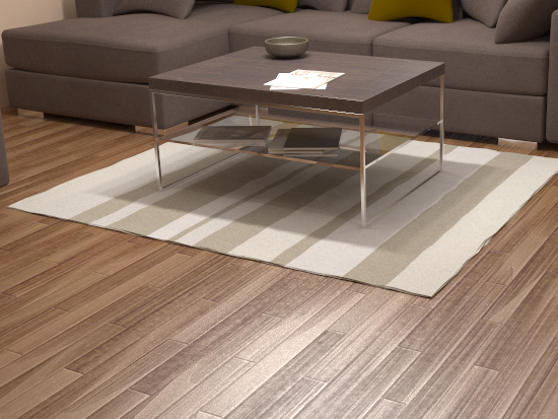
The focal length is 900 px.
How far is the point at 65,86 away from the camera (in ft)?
18.2

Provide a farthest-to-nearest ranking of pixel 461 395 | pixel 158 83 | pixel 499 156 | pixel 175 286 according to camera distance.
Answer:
pixel 499 156 → pixel 158 83 → pixel 175 286 → pixel 461 395

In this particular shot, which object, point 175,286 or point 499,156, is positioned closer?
point 175,286

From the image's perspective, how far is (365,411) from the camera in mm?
2534

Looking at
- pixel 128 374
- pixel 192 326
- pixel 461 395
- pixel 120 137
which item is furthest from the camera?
pixel 120 137

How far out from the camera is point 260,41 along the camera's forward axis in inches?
214

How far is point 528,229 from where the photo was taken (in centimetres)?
370

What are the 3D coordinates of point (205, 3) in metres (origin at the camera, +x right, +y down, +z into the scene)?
(-0.52, -1.46, 6.38)

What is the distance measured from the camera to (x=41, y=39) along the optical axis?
18.1 feet

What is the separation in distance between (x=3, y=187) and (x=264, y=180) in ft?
4.18

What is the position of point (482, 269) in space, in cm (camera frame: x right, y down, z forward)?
(77, 23, 336)

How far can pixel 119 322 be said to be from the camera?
3127 mm

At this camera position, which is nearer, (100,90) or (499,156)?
(499,156)

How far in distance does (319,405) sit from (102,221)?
175 centimetres

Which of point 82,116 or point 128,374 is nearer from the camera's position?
point 128,374

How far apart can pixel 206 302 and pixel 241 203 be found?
0.98 meters

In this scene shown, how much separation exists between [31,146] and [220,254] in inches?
79.6

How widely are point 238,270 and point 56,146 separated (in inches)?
83.2

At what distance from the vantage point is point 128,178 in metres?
4.57

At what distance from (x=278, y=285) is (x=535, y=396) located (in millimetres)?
1098

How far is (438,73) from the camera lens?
13.8 feet

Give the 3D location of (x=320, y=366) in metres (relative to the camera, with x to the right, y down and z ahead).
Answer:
(0.13, 0.48, 2.77)

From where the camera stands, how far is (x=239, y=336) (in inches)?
117
